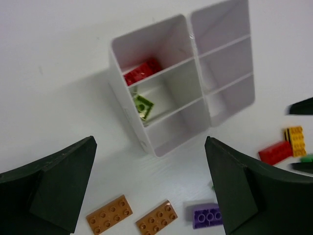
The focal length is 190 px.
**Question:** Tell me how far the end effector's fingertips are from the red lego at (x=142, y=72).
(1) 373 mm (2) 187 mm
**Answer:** 2

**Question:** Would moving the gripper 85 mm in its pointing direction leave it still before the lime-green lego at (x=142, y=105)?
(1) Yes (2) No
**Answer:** 1

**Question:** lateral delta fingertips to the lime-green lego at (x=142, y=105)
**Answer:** Left by 17 mm.

